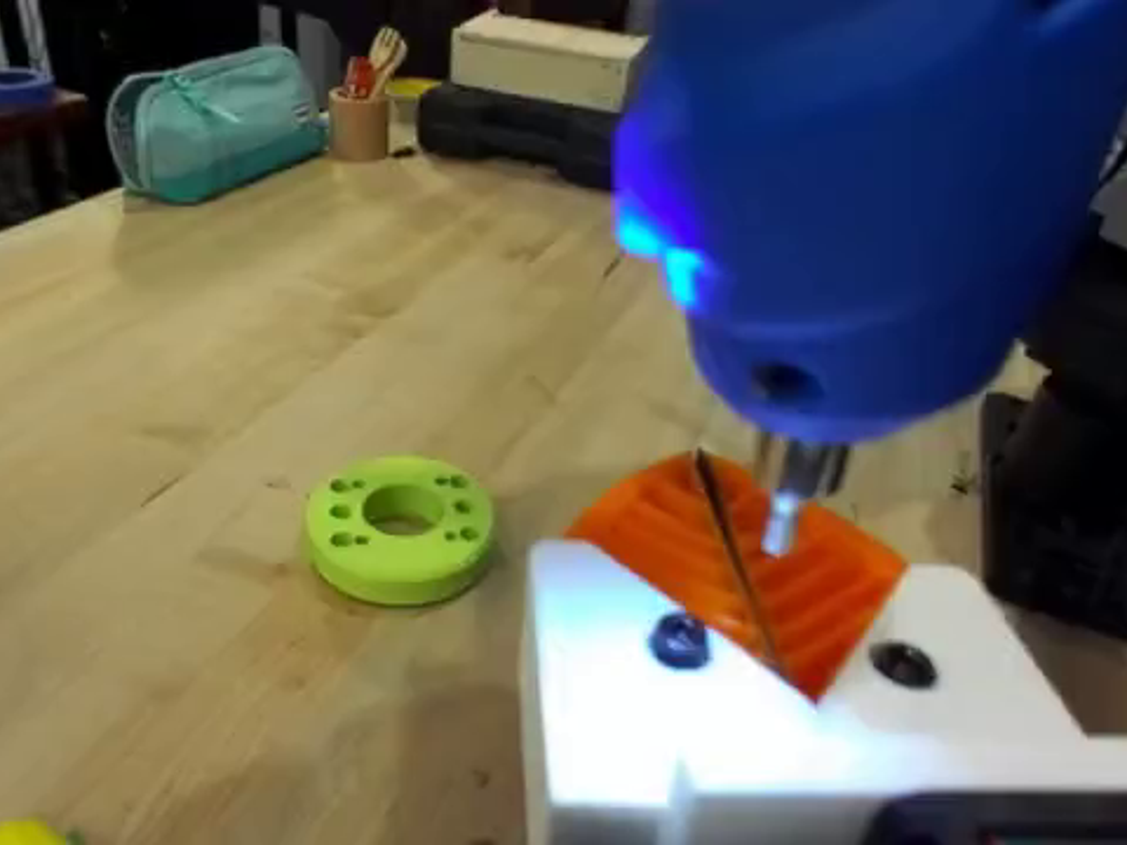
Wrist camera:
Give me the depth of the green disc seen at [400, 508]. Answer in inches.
16.4 in
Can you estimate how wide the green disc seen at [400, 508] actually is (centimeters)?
8.3 cm
